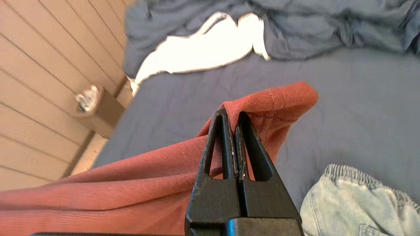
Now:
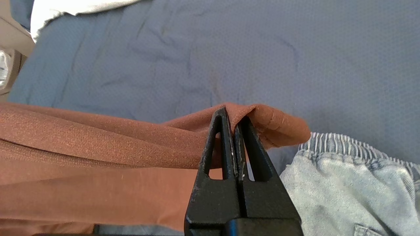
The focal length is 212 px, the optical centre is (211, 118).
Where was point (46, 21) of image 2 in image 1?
[150, 75]
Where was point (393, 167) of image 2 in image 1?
[383, 188]
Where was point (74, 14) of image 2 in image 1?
[171, 72]
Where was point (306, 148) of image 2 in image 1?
[328, 172]
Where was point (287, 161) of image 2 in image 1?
[315, 180]
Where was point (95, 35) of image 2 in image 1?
[184, 87]
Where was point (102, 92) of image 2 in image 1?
[188, 125]
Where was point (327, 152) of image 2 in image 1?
[342, 176]
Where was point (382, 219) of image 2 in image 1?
[377, 221]
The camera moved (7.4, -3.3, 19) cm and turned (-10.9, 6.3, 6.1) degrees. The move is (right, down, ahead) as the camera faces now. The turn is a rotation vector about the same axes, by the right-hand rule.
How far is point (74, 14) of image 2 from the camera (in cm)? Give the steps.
In image 1: (171, 72)
Lens distortion: small
With the camera's turn undone = (171, 72) rotated by (10.9, -6.3, -6.1) degrees = (135, 32)
Parallax in x = 135 - 74 = 61 px
Pixels from centre = 135 - 211 = -76 px
Depth = (focal length × move right - pixels from centre × move ahead) / parallax = (212 × 7.4 - (-76) × 19) / 61 = (1568.8 - (-1444)) / 61 = 3012.8 / 61 = 49.4 cm
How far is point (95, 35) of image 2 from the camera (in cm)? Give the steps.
In image 1: (184, 87)
Lens distortion: small
With the camera's turn undone = (184, 87) rotated by (10.9, -6.3, -6.1) degrees = (152, 48)
Parallax in x = 152 - 95 = 57 px
Pixels from centre = 152 - 211 = -59 px
Depth = (focal length × move right - pixels from centre × move ahead) / parallax = (212 × 7.4 - (-59) × 19) / 57 = (1568.8 - (-1121)) / 57 = 2689.8 / 57 = 47.2 cm
